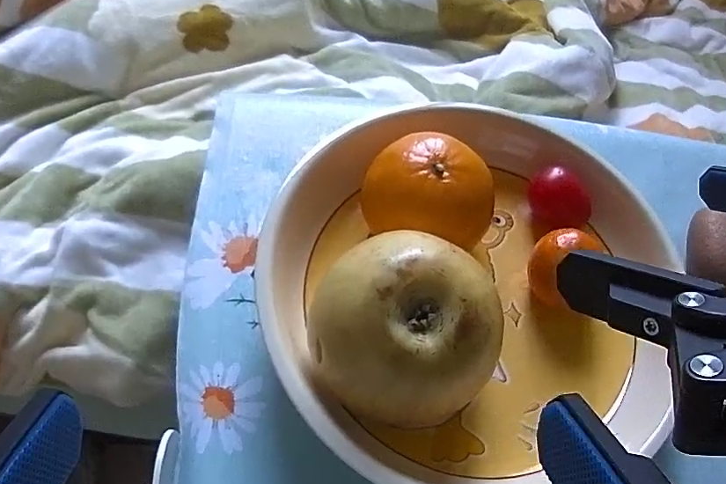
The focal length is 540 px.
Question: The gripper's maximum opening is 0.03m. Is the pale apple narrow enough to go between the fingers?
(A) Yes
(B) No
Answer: B

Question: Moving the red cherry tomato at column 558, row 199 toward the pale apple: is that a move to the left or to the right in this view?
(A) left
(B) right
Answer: A

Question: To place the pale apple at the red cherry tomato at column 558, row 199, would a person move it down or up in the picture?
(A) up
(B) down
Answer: A

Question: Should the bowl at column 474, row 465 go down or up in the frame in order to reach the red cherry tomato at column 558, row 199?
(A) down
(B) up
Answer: B

